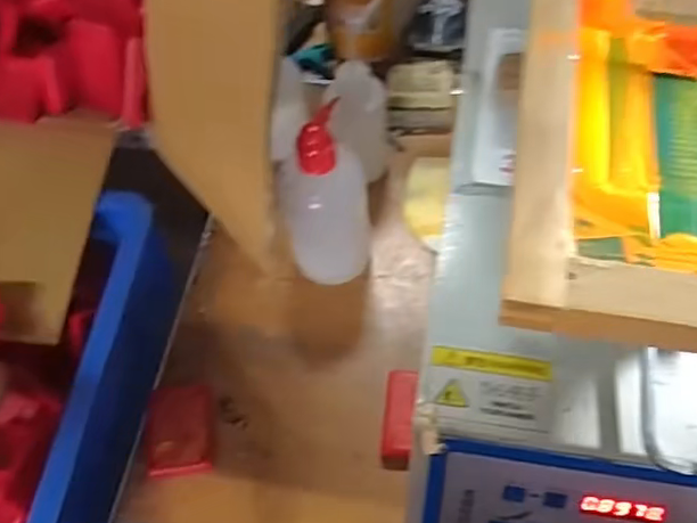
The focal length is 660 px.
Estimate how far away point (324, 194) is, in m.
0.567
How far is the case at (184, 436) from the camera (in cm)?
58.5
